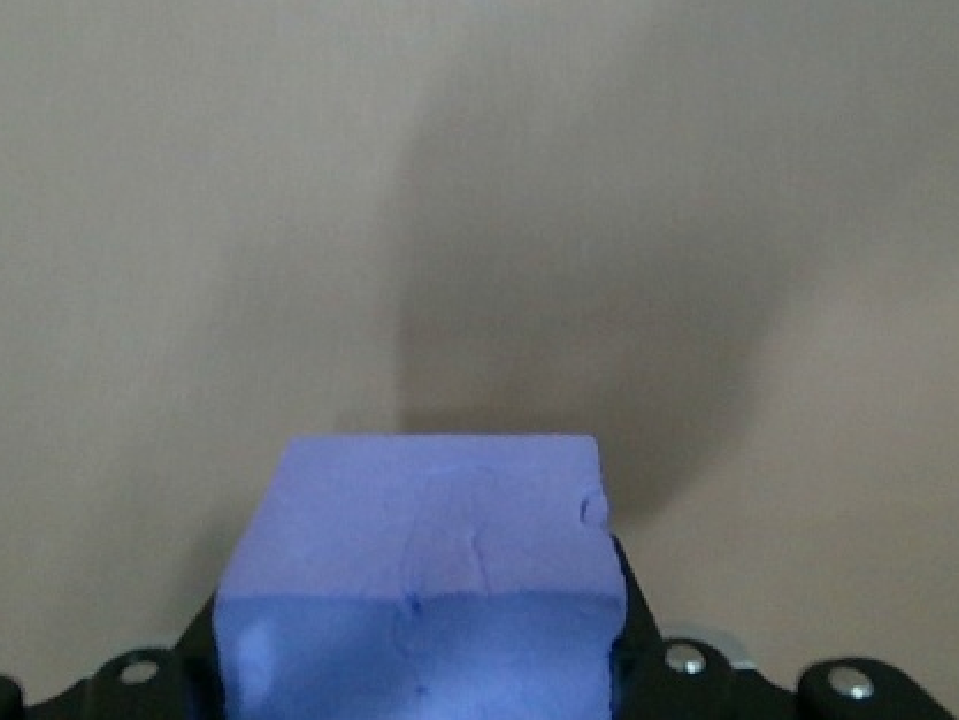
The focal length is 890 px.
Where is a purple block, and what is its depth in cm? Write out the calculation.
Position in the image: (419, 622)
Endpoints: (215, 615), (622, 615)
Size in the image = 622 − 215 = 407 px
True size ≈ 5.4 cm
Depth = focal length × true size / size in the image = 890 × 5.4 / 407 = 11.8 cm
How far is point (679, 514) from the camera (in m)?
0.221
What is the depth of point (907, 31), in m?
0.199
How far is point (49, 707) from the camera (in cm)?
11.3
